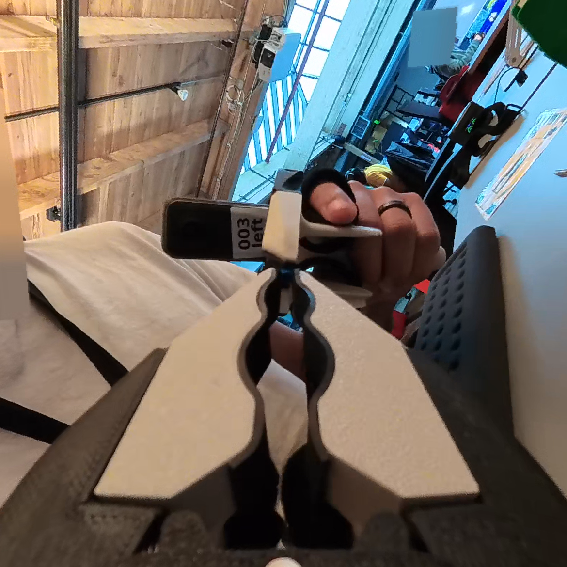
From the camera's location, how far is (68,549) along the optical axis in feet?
0.178

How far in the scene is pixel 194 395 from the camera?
81 mm

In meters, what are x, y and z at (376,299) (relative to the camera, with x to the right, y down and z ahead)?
(0.066, 0.014, 0.271)

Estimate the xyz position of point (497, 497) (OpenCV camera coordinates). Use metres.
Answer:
(0.035, 0.035, 0.060)

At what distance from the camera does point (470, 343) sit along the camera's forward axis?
261mm

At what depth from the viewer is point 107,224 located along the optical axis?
1.314 ft

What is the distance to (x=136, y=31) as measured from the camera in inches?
136.84

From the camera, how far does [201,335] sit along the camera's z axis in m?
0.100

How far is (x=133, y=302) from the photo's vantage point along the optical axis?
1.071 ft

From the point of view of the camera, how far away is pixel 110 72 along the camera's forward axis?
368.8cm

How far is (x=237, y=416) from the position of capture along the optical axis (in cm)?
7.6
